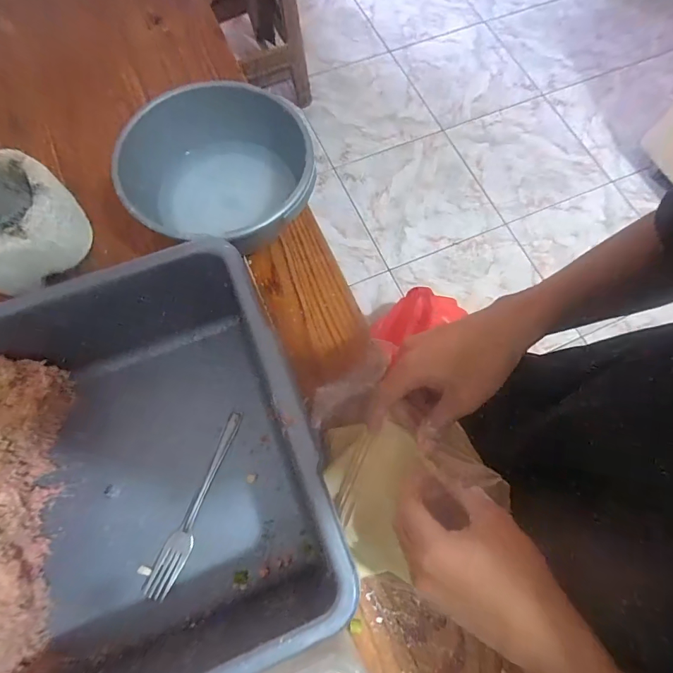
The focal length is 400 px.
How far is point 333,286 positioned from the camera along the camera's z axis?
0.466 meters

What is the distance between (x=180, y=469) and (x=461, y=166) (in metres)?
1.250

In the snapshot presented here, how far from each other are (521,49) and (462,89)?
0.312m

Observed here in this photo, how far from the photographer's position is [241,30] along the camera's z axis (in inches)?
58.31

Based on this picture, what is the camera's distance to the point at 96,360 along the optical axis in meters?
0.421

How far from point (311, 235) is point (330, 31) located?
1432 millimetres

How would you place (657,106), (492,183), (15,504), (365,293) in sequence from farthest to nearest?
(657,106) > (492,183) > (365,293) > (15,504)

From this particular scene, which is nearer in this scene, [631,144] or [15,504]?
[15,504]

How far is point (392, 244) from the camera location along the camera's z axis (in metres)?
1.193

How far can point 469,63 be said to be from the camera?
4.683ft

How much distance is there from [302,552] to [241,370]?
18.3 centimetres

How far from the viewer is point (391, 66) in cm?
143.9

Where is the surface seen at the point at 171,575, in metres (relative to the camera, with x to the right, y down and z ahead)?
(-0.146, 0.212, 0.358)

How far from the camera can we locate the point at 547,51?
4.820 feet

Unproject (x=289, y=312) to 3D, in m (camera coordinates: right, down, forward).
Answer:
(-0.052, -0.027, 0.449)

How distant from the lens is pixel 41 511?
37.8 centimetres

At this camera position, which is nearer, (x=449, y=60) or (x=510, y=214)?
(x=510, y=214)

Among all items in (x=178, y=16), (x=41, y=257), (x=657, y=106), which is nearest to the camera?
(x=41, y=257)

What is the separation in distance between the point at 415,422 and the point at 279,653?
180 mm

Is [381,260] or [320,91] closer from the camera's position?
[381,260]

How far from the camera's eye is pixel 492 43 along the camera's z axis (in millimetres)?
1462

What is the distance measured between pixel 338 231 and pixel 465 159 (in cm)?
49.3

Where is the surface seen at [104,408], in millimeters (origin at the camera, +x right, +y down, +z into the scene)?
(-237, 73, 413)
